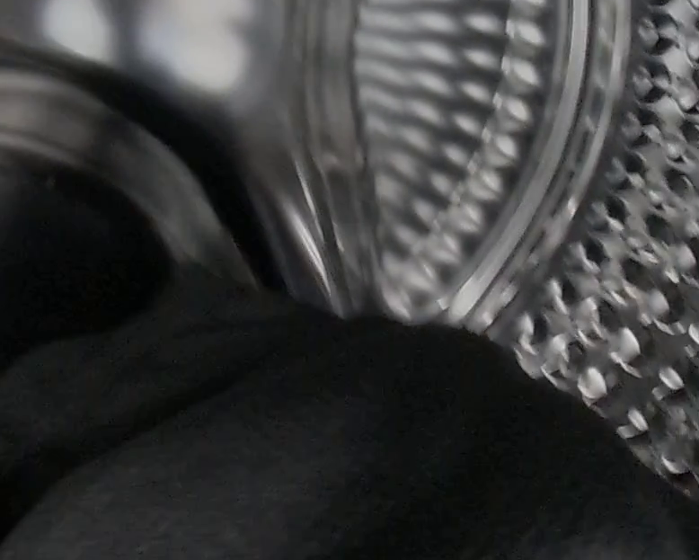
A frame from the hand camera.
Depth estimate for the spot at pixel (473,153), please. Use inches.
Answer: Approx. 10.3 inches
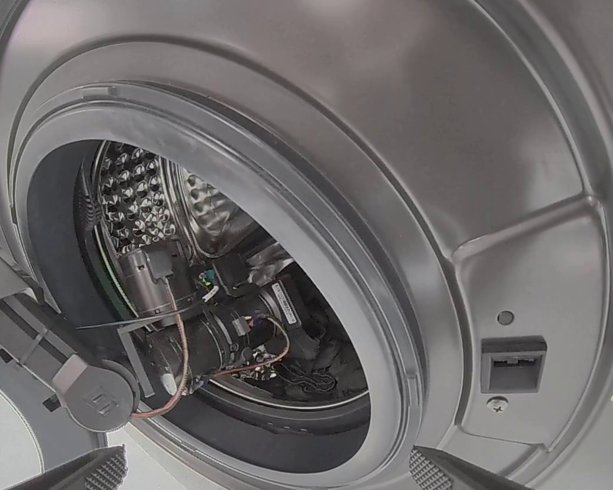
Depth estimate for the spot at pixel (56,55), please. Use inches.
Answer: Approx. 3.8 inches
